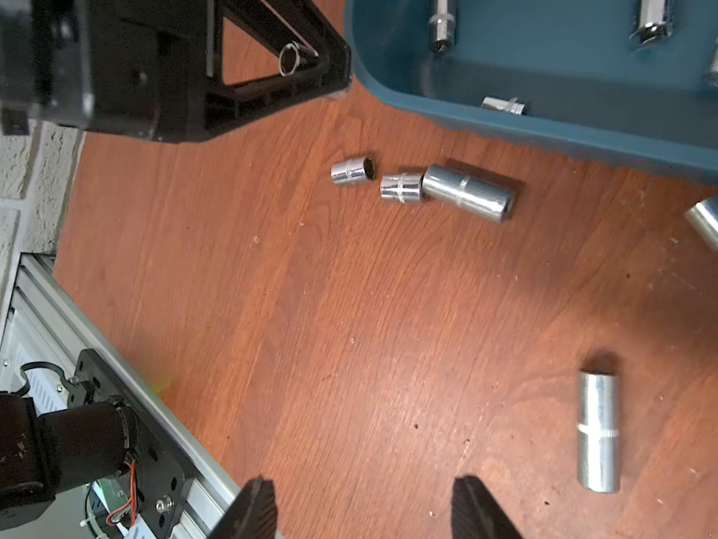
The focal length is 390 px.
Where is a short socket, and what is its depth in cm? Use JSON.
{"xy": [350, 172], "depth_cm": 24.7}
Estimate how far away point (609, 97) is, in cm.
18.5
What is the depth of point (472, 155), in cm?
22.0
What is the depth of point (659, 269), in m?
0.175
